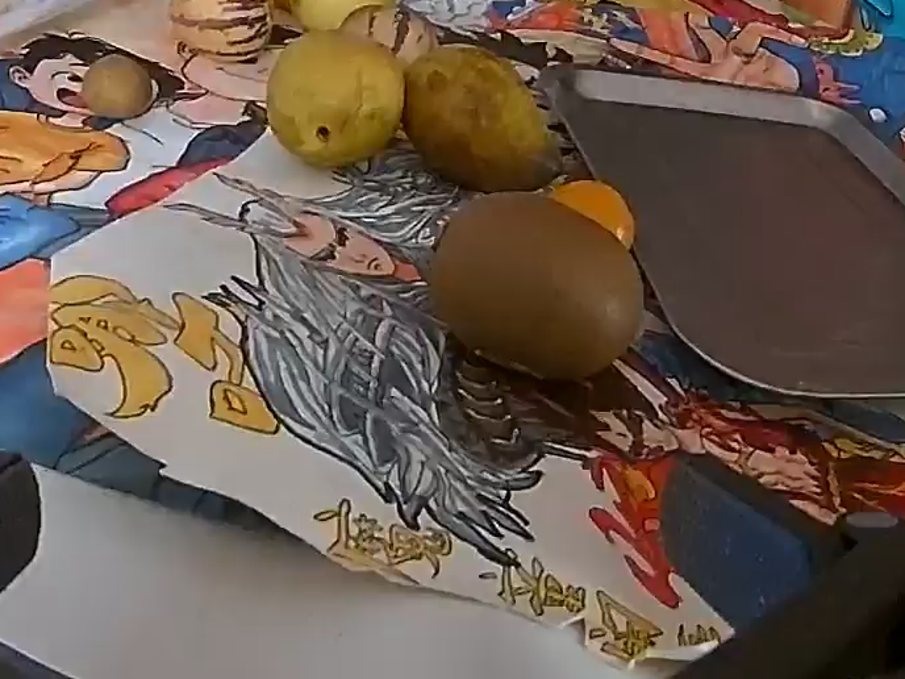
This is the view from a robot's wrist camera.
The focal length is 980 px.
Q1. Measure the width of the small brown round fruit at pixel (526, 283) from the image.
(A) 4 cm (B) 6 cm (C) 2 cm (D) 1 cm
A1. (B) 6 cm

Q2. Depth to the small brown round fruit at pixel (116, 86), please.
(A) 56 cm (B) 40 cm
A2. (B) 40 cm

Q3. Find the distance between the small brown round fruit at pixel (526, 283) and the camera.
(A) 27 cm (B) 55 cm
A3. (A) 27 cm

